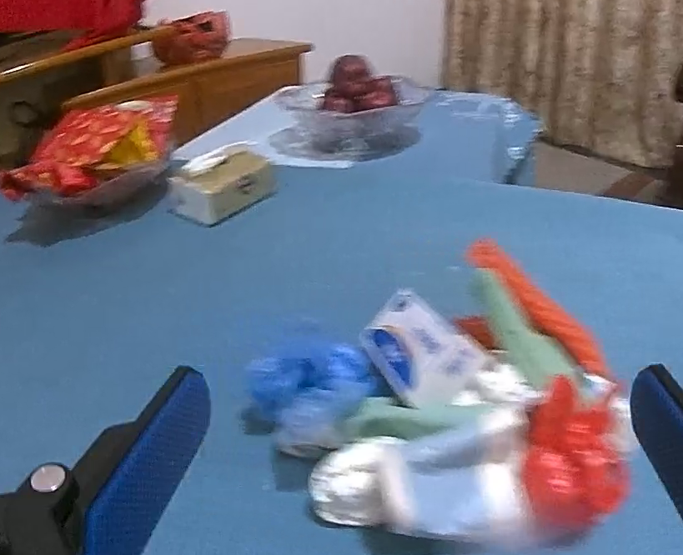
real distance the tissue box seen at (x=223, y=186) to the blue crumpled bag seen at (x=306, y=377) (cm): 38
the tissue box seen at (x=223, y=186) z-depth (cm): 63
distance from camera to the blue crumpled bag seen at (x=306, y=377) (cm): 32
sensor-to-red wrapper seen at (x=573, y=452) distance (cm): 25
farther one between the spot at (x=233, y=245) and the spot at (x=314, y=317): spot at (x=233, y=245)
